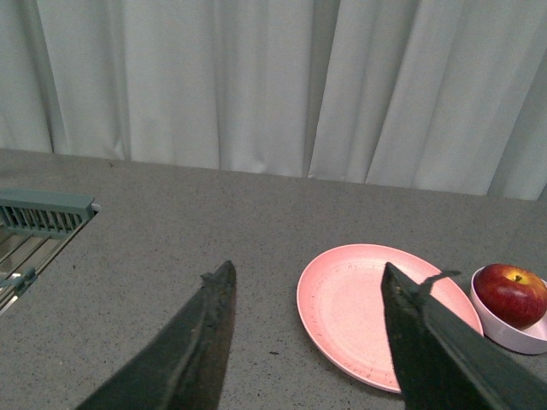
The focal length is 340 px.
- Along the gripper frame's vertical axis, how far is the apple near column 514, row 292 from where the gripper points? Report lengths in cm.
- The up/down offset of the apple near column 514, row 292 from the tool axis, in the tool frame, is 22.5 cm down.
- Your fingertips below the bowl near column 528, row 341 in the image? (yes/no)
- No.
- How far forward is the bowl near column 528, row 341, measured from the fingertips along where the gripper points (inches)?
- Still 7.5 in.
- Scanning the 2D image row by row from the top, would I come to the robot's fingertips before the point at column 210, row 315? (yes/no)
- Yes.
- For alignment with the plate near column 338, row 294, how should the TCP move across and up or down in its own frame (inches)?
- The gripper should go 3.2 in right and 10.7 in down.
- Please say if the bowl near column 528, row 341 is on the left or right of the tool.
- Right, as far as I can tell.
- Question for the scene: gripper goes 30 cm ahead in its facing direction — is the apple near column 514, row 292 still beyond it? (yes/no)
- no
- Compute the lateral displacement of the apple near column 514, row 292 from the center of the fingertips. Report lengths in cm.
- 28.3 cm right.
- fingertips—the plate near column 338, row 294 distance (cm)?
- Something like 39.2 cm.
